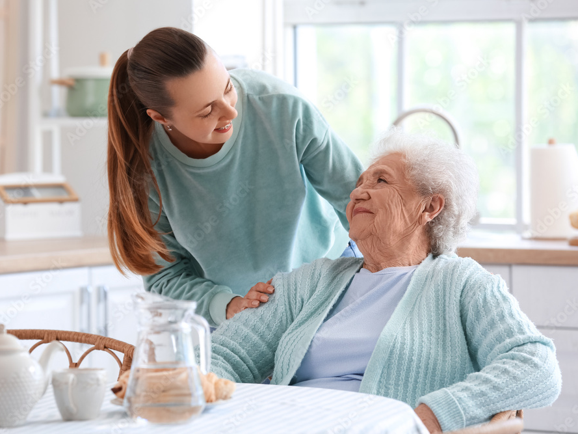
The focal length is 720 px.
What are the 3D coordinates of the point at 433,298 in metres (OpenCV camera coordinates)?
(0.28, 0.16, 1.39)

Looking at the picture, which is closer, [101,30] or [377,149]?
[377,149]

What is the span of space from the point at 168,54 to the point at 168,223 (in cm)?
49

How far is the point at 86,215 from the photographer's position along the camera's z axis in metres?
3.24

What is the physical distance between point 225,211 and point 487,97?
208 cm

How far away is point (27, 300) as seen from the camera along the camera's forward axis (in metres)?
2.33

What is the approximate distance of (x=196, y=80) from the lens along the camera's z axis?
4.48ft

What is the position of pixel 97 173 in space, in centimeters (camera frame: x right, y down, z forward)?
(-85, -19, 320)

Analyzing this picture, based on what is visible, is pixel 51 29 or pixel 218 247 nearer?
pixel 218 247

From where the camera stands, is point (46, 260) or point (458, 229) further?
point (46, 260)

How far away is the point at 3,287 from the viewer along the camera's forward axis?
7.45 feet

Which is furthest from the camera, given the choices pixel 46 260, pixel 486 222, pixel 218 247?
pixel 486 222

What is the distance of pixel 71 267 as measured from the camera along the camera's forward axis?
2453mm

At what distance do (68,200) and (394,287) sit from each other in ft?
6.02

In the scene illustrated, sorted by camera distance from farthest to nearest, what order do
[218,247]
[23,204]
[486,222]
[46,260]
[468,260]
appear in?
[486,222], [23,204], [46,260], [218,247], [468,260]

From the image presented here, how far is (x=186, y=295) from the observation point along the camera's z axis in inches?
66.4

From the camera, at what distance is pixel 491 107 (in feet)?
11.1

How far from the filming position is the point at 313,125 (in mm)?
1629

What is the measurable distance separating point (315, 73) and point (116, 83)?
2302mm

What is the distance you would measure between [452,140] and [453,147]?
186cm

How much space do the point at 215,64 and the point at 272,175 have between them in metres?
0.38

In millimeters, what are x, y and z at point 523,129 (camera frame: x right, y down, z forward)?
(1089, -407, 3361)

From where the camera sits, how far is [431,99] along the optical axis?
11.5 feet
